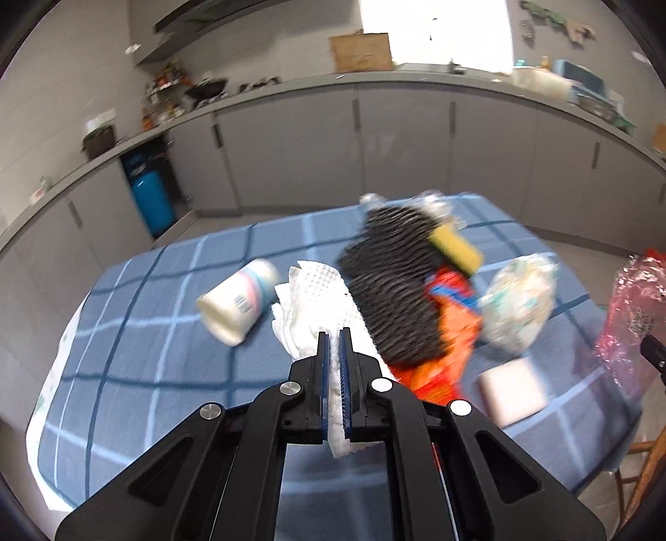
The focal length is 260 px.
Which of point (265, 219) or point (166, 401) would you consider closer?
point (166, 401)

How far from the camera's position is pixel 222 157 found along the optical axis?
135.2 cm

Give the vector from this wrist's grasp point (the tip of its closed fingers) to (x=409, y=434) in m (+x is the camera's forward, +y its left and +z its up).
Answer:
(-0.077, -0.020, -0.006)

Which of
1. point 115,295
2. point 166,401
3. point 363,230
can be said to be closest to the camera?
point 166,401

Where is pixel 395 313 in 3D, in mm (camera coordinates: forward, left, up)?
(225, -59, -36)

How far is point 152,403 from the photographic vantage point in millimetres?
216

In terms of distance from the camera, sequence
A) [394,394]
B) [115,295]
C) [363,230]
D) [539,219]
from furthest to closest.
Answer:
[539,219] → [115,295] → [363,230] → [394,394]

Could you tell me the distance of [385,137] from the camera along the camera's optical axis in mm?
1055

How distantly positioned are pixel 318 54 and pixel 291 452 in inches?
75.68

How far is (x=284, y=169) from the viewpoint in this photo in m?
1.316

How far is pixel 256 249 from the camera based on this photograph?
1.348 ft

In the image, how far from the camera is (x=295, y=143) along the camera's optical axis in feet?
3.912

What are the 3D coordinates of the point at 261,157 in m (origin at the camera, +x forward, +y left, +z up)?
(1.299, 0.384, 0.646)

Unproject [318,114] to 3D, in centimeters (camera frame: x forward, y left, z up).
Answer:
(105.8, 5.6, 75.7)

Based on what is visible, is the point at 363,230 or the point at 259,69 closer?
the point at 363,230

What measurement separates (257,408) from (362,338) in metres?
0.080

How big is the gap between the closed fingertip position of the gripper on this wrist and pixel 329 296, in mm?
39

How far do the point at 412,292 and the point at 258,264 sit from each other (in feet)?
0.595

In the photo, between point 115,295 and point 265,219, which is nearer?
point 115,295

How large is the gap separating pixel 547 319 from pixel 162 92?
2.638 metres

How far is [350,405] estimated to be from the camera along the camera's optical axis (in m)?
0.073

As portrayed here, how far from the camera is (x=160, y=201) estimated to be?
4.845 feet

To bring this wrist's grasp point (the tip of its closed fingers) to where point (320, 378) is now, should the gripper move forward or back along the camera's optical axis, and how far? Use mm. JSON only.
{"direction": "back", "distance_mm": 45}

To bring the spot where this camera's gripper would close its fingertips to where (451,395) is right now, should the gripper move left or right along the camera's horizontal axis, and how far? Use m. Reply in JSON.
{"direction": "right", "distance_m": 0.096}

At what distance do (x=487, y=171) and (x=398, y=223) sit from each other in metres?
1.028

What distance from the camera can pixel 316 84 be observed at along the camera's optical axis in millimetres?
948

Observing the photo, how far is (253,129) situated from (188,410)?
1.365 meters
